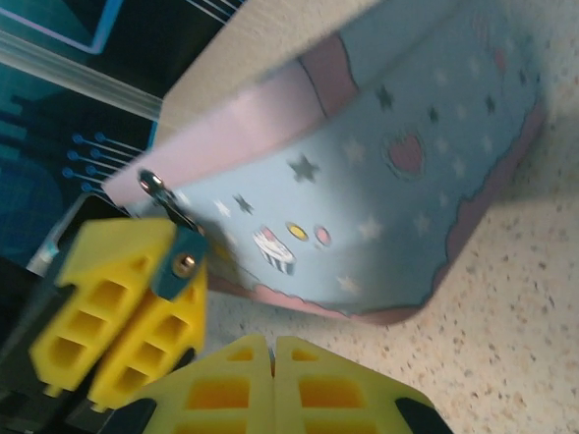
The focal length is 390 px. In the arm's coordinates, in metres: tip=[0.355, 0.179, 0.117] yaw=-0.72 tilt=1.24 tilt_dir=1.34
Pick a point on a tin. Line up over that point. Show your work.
Tin: pixel (415, 171)
Spot straight below the gripper: (502, 384)
Error right in the picture ≈ 0.034 m (measured parallel to the ground, though from here the point appears left of the landing spot)
Error up in the picture ≈ 0.045 m
Picture right, in the arm's axes = (cos(yaw), sin(yaw)) = (cos(-0.72), sin(-0.72)) = (0.752, -0.659)
Picture up, in the arm's axes = (-sin(yaw), cos(yaw)) = (0.659, 0.752)
Move = error right · picture right + error up · picture up = 0.034 · (0.752, -0.659) + 0.045 · (0.659, 0.752) = (0.055, 0.011) m
New position = tip + move = (0.355, 0.179) + (0.055, 0.011) = (0.410, 0.190) m
Length of the move = √(0.055² + 0.011²) = 0.056 m
Lined up before moving (within 0.02 m)? 0.056 ≥ 0.02, so no
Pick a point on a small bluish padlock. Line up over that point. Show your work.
Small bluish padlock: pixel (179, 262)
Spot straight below the gripper: (502, 384)
Error right in the picture ≈ -0.037 m
Error up in the picture ≈ 0.035 m
Picture right, in the arm's axes = (cos(yaw), sin(yaw)) = (cos(-0.72), sin(-0.72)) = (0.752, -0.659)
Picture up, in the arm's axes = (-sin(yaw), cos(yaw)) = (0.659, 0.752)
Move = error right · picture right + error up · picture up = -0.037 · (0.752, -0.659) + 0.035 · (0.659, 0.752) = (-0.005, 0.051) m
New position = tip + move = (0.355, 0.179) + (-0.005, 0.051) = (0.350, 0.230) m
Length of the move = √((-0.005)² + 0.051²) = 0.051 m
Lined up before moving (within 0.02 m)? 0.051 ≥ 0.02, so no
